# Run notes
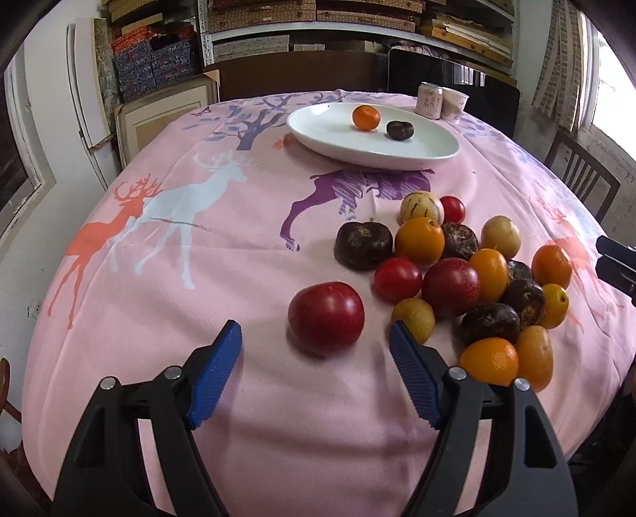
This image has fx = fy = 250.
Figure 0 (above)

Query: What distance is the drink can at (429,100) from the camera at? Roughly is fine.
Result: 44 centimetres
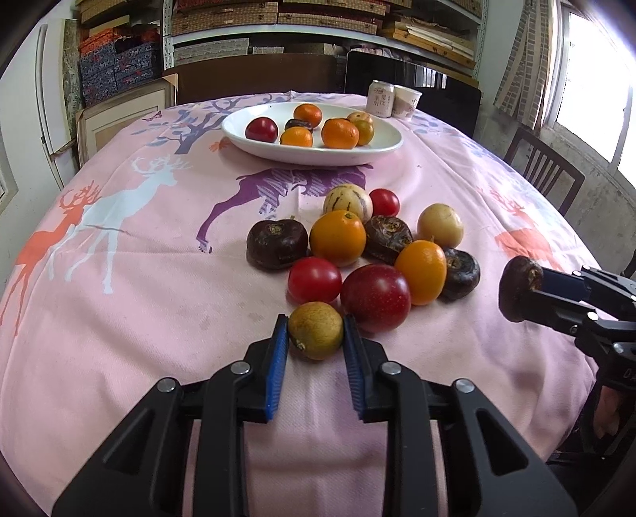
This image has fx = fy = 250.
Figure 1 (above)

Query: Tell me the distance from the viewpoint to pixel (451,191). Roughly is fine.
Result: 27 centimetres
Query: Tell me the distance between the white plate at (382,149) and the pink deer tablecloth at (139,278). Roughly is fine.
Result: 26 centimetres
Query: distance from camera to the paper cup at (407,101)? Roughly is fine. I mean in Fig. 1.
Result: 47 centimetres
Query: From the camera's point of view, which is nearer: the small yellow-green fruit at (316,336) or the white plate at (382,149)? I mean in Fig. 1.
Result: The small yellow-green fruit
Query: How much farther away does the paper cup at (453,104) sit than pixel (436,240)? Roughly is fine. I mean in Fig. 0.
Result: 28 centimetres
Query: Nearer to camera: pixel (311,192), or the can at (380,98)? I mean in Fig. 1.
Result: Pixel (311,192)
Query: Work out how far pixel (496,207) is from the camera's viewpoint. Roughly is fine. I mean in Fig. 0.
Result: 24 centimetres
